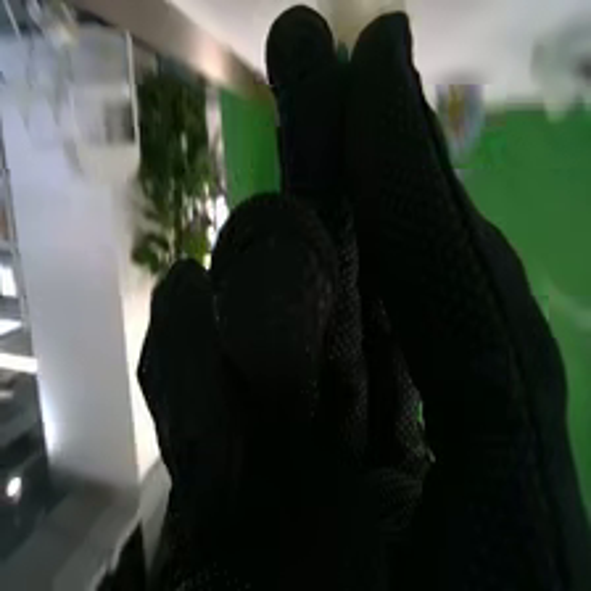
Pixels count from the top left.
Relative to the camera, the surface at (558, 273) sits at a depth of 43.4 in.
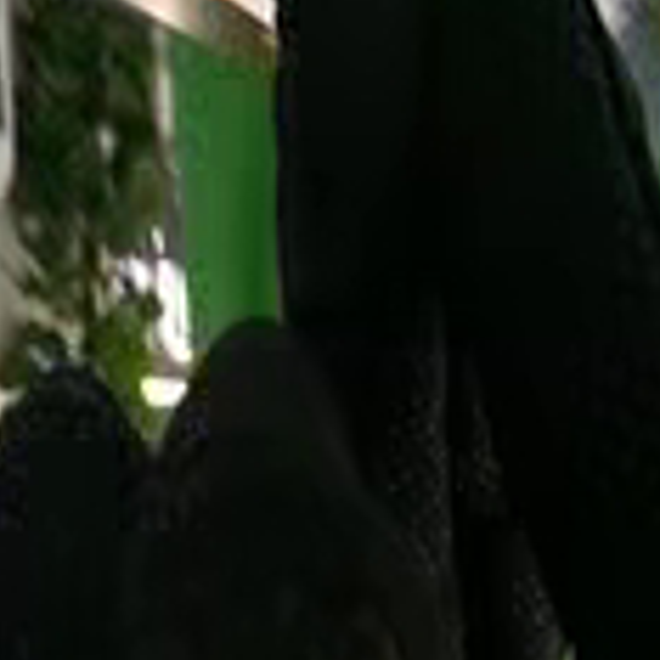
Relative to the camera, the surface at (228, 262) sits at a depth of 51.4 in.
